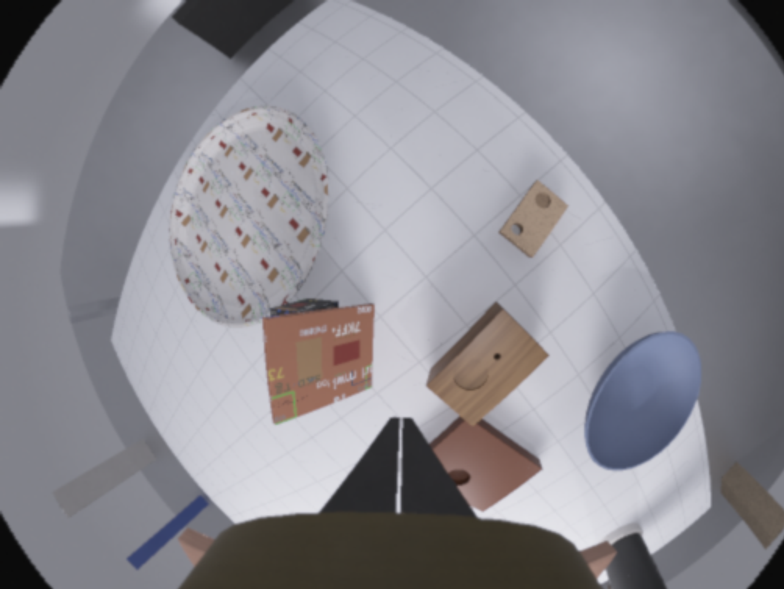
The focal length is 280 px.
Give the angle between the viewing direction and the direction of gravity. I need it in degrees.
15
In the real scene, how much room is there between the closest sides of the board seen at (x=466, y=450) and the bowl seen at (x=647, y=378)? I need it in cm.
5.6
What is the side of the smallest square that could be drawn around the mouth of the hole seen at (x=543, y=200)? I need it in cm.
1.5
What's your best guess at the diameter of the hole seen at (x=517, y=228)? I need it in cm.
1.1
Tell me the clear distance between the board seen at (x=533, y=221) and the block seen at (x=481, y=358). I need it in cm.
5.1
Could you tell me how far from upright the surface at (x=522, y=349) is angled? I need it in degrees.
90
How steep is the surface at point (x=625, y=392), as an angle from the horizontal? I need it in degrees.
0
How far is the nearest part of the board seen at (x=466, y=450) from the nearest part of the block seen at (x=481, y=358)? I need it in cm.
0.5
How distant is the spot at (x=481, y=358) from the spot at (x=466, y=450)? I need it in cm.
11.4
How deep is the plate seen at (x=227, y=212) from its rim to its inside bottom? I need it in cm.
2.0
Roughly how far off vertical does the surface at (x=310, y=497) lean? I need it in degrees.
90
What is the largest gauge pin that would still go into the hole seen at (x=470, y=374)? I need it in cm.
2.9
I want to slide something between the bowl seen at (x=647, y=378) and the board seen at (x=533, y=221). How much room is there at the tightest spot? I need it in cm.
12.3
